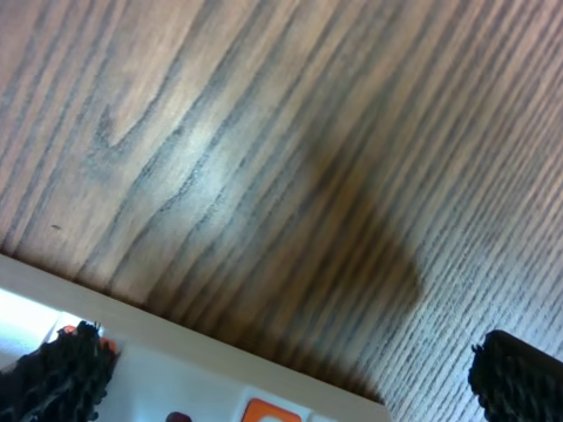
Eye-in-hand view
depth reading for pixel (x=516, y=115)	111 millimeters.
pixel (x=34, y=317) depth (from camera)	103 millimeters.
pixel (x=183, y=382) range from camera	103 millimeters.
